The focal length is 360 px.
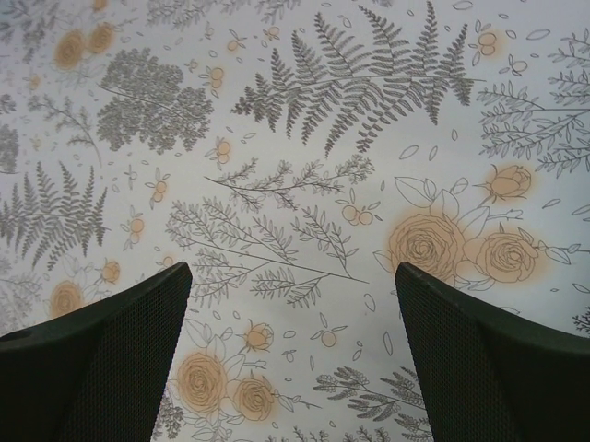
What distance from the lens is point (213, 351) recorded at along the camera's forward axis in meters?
0.245

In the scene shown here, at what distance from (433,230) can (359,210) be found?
44 mm

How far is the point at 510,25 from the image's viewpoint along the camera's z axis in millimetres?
199

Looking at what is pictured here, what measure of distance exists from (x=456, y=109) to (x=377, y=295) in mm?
116

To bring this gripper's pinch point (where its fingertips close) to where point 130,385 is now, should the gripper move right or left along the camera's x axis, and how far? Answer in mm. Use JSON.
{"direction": "left", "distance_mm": 43}

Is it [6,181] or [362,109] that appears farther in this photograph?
[6,181]

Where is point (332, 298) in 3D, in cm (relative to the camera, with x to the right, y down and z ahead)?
(2.2, 4.4, 21.9)

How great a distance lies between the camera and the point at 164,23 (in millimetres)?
298

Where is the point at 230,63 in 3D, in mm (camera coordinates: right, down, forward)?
(-49, -121, 268)

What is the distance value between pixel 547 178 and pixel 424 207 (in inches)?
2.43

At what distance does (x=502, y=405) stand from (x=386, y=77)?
0.648 feet

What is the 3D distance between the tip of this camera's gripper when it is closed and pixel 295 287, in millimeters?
82

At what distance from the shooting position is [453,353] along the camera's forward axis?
95 millimetres

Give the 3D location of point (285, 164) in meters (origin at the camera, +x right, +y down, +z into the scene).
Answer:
(-0.007, -0.040, 0.241)

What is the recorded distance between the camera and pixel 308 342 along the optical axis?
0.725ft

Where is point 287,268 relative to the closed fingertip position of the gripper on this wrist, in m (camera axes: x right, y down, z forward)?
(-0.004, 0.009, 0.083)

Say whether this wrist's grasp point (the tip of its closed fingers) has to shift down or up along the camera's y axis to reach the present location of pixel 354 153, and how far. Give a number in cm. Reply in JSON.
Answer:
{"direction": "up", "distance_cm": 6.4}

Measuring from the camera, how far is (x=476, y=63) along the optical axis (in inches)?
8.02

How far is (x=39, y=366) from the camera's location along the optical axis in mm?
63

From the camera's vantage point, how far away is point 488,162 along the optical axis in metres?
0.195

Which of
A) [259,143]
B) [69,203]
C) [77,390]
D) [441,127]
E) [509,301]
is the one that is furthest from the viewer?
[69,203]

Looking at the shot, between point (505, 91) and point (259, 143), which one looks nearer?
point (505, 91)

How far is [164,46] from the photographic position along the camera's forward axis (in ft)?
0.967

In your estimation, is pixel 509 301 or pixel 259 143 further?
pixel 259 143

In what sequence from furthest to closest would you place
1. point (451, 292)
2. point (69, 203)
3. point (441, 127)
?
point (69, 203)
point (441, 127)
point (451, 292)

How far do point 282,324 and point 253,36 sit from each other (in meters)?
0.205

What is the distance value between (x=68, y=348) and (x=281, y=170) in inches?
7.27
